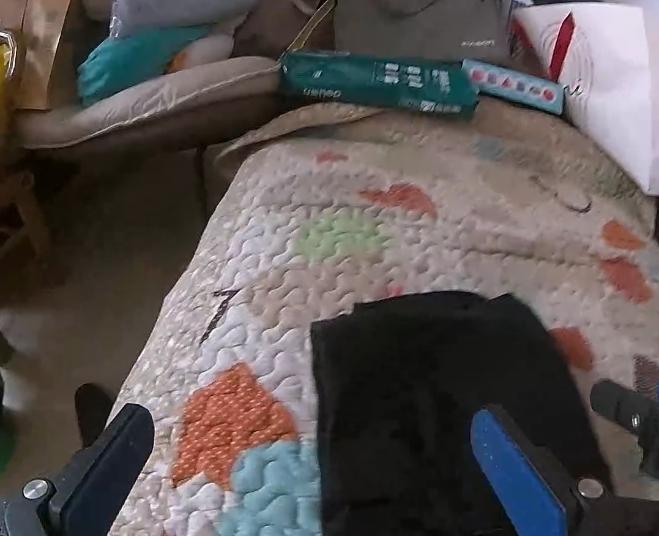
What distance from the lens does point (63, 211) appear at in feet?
3.138

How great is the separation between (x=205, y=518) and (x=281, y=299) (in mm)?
185

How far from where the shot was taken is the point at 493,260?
388mm

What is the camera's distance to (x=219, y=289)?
0.332 metres

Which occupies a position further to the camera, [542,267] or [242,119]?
[242,119]

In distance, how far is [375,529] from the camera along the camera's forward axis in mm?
154

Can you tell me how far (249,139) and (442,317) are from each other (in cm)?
42.4

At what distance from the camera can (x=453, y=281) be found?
0.357 meters

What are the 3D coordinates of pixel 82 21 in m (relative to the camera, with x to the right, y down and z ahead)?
(-0.496, -0.525, 0.526)

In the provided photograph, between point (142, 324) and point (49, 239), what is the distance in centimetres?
32.2

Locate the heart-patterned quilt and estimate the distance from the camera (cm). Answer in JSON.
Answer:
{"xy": [377, 228], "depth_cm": 39.5}

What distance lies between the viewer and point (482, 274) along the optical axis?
0.369 meters

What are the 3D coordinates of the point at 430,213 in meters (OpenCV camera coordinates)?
(0.118, -0.065, 0.428)

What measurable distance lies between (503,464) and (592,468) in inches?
5.95

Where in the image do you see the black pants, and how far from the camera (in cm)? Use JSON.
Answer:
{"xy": [439, 424], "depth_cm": 19.3}

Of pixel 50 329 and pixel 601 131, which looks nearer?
pixel 601 131

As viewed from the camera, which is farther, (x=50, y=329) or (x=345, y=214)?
(x=50, y=329)

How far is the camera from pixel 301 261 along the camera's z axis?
349mm

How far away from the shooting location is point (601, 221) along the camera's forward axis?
1.531 feet

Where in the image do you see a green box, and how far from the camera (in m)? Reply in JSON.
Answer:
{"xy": [377, 84], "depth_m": 0.551}

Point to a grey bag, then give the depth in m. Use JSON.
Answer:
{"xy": [420, 16], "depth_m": 0.674}

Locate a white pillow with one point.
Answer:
(640, 93)
